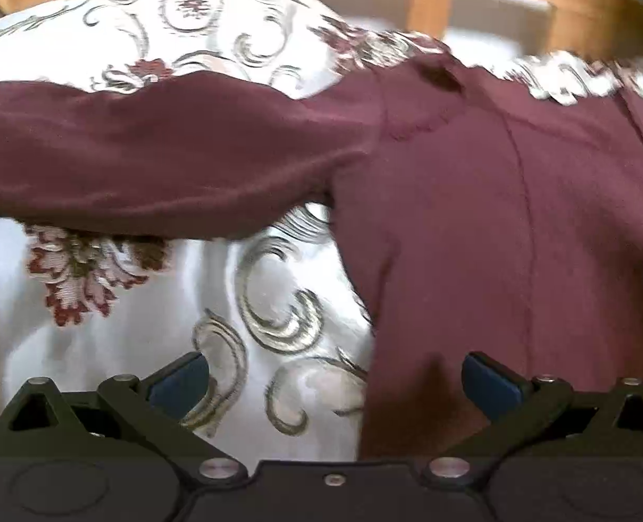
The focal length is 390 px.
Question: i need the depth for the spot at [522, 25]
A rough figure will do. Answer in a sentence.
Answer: The spot at [522, 25] is at a depth of 386 millimetres.

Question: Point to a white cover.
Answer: [132, 319]

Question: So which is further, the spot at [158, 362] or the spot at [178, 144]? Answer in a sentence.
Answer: Depth comparison of the spot at [158, 362] and the spot at [178, 144]: the farther is the spot at [178, 144].

